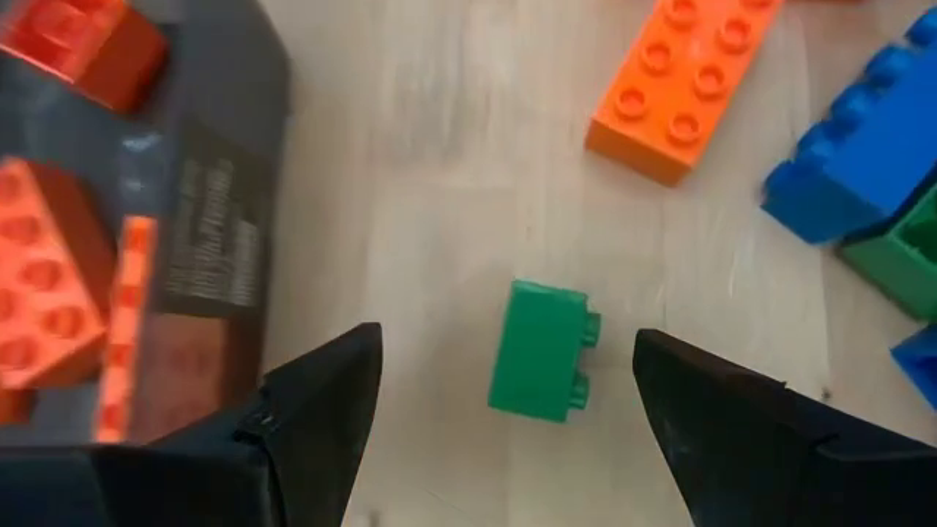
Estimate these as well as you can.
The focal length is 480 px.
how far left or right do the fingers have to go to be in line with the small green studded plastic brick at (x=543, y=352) right by 0.7 centimetres
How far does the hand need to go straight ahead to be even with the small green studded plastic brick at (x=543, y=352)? about 0.5 centimetres
